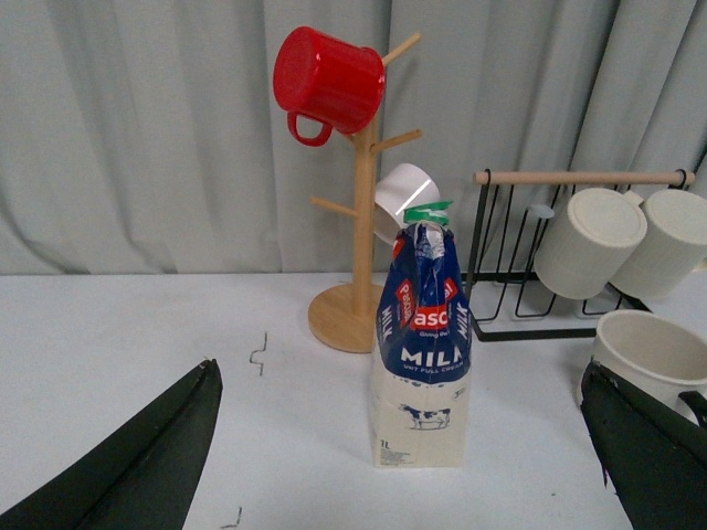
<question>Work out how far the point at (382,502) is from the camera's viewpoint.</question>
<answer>33.7 cm</answer>
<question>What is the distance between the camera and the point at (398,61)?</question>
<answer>45.0 cm</answer>
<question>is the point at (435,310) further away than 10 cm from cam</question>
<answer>yes</answer>
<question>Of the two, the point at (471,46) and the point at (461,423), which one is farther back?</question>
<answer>the point at (471,46)</answer>
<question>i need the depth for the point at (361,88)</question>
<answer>35.8 cm</answer>
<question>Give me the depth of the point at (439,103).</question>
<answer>48.0 cm</answer>
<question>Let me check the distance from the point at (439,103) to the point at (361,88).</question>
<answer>15.4 cm</answer>
